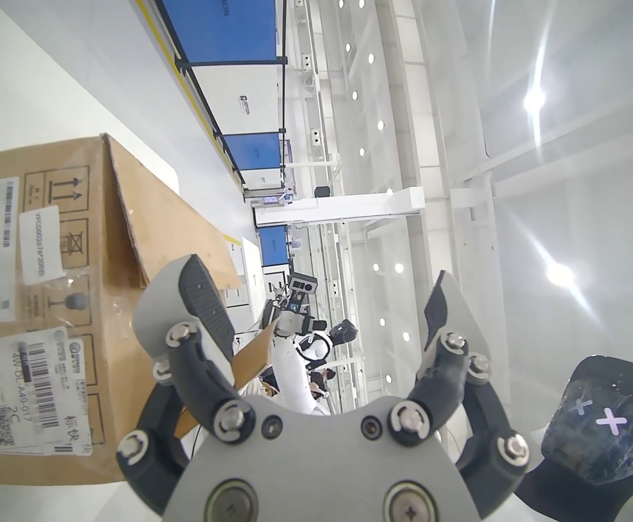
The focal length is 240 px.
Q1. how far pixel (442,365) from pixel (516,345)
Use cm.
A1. 580.3 cm.

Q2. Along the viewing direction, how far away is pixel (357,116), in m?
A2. 6.306 m.

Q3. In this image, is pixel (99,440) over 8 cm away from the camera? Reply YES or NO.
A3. YES.

